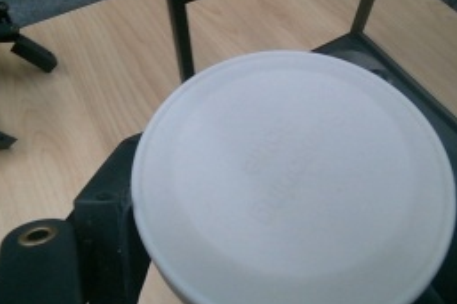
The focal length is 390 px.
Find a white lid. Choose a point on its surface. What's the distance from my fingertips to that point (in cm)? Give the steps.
Where the fingertips would meet: at (268, 150), depth: about 11.2 cm
White lid: at (294, 187), depth: about 7.5 cm
Forward = object depth - fingertip depth = 7.5 - 11.2 = -3.7 cm
Right of the fingertips: about 0.2 cm
Down from the fingertips: about 0.5 cm
Straight-line distance = sqrt(forward^2 + right^2 + down^2) = sqrt((-3.7)^2 + 0.2^2 + 0.5^2) = 3.7 cm
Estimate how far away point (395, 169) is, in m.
0.08
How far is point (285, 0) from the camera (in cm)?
44.0
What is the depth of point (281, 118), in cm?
8.4
